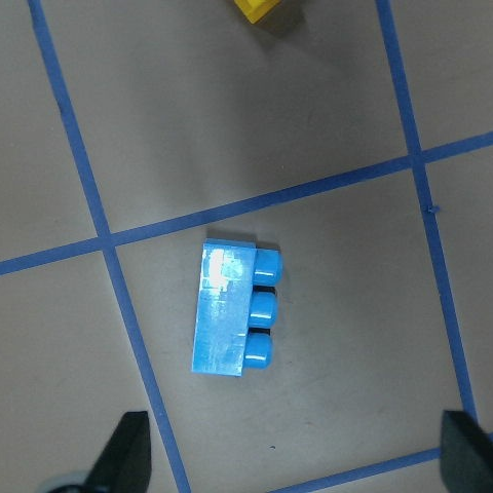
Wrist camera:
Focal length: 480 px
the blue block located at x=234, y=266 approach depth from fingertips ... 6.9 inches
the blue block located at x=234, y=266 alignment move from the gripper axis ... left by 1.3 inches; up by 1.0 inches
